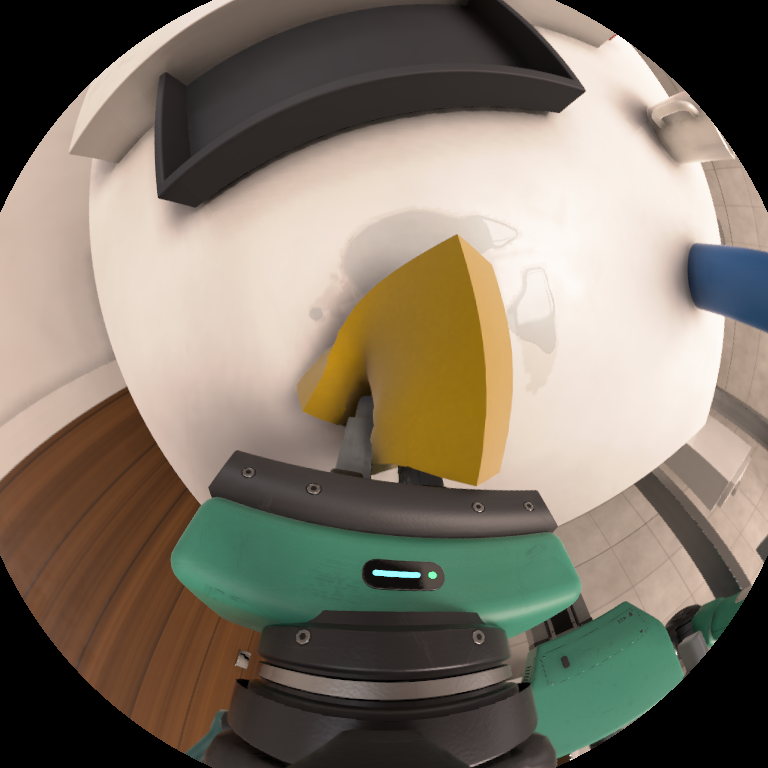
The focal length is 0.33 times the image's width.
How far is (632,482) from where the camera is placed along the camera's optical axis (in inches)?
8.40

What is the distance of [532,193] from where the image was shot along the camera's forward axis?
11.4 centimetres

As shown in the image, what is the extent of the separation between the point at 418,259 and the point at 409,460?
0.08 metres

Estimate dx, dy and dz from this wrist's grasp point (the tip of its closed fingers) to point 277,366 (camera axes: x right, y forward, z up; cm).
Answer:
(-7.6, 0.1, 3.1)

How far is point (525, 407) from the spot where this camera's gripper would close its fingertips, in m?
0.11

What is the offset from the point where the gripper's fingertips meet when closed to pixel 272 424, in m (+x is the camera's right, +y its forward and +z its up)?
(-0.089, 0.019, -0.013)

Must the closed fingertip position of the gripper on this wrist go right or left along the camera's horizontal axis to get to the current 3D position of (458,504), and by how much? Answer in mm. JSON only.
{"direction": "right", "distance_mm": 21}

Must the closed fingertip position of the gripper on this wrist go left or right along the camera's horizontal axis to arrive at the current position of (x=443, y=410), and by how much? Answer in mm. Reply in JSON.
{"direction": "right", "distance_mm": 19}

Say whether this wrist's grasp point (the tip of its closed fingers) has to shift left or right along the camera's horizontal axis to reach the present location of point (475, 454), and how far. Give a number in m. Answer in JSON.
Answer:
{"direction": "right", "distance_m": 0.027}

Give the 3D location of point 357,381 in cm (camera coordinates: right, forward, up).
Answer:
(-1.5, 14.6, 0.1)

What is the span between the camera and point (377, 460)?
0.10 m

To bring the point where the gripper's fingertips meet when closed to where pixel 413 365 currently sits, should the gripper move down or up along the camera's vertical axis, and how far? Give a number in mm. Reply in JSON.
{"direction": "up", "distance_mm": 26}

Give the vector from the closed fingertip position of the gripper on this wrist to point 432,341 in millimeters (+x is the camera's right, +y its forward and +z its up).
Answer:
(16, -71, 34)

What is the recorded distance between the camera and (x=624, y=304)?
0.14m

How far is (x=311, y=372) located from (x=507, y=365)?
0.11 meters

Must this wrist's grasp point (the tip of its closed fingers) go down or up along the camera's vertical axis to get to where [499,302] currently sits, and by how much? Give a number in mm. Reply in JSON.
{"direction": "up", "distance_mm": 54}

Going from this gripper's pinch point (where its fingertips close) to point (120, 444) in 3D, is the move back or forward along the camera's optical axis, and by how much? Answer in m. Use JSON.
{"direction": "forward", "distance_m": 0.110}

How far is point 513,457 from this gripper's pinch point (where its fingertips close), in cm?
11.9

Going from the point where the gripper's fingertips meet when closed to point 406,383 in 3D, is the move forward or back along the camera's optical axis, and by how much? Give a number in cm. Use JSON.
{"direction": "back", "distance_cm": 6.5}

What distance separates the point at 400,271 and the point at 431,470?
8.4cm
